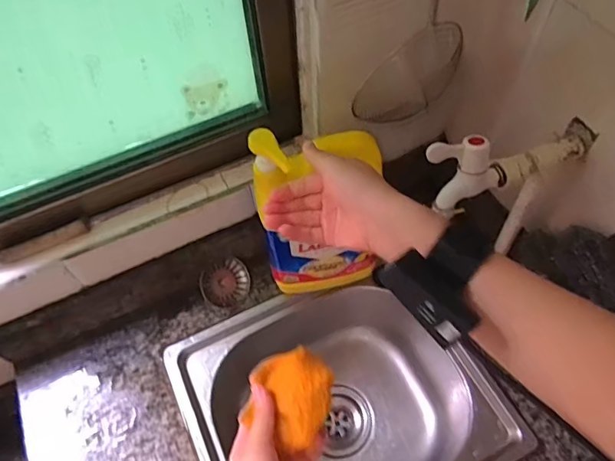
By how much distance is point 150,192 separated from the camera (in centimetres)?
62.7

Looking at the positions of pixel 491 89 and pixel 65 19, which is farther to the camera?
pixel 491 89

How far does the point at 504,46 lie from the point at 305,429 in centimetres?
48.2

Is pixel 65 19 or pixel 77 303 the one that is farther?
pixel 77 303

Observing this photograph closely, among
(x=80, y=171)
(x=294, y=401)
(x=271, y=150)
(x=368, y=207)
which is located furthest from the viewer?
(x=80, y=171)

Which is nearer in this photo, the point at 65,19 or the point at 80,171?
the point at 65,19

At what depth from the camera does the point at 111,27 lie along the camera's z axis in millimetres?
482

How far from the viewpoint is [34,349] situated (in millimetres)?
648

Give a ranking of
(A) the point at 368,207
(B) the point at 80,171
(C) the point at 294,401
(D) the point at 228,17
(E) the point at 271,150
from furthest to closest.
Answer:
(B) the point at 80,171
(D) the point at 228,17
(E) the point at 271,150
(C) the point at 294,401
(A) the point at 368,207

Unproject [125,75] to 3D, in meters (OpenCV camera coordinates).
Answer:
(-0.206, -0.175, 0.530)

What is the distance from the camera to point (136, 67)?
529mm

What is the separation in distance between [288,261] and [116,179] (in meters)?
0.247

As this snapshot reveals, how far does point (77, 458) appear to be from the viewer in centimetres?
59.4

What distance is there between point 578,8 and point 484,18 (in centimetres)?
12.7

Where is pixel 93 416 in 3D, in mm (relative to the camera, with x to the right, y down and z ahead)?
(-283, 247, 622)

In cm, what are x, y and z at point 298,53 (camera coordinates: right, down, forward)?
(-1.0, -21.0, 55.9)

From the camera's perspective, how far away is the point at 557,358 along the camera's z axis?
32.1 cm

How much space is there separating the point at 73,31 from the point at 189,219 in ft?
0.821

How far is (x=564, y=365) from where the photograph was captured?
0.320 m

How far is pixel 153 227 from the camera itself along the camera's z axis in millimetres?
607

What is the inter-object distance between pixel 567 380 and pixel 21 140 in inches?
22.82

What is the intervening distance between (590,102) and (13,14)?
574 mm

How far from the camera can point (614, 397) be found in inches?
12.13
